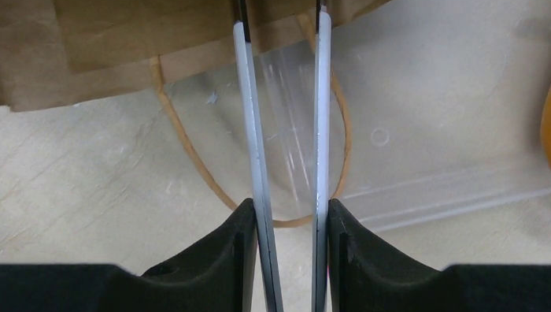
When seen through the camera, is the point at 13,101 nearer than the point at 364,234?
No

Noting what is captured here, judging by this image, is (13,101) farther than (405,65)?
No

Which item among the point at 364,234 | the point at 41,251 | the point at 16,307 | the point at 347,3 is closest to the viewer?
the point at 16,307

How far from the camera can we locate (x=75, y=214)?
227 mm

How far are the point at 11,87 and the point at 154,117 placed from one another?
7.0 cm

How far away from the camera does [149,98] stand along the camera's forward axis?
8.41 inches

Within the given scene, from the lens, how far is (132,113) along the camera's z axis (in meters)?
0.216

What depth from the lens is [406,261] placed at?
7.8 centimetres

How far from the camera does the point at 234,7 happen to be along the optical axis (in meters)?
0.157

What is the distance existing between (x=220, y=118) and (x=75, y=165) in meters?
0.099

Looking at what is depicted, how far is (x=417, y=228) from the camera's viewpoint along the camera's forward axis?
209 millimetres

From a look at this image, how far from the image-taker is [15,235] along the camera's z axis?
233 millimetres

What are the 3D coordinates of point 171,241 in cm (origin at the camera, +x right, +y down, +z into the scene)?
(-6.7, 5.6, 22.4)

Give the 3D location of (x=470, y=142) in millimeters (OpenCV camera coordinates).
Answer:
(119, -8, 199)

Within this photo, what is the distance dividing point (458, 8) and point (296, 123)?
0.376 ft

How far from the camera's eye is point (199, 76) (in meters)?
0.209

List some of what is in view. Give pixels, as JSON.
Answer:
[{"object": "clear tray", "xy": [444, 133]}]

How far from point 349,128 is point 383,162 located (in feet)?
0.097
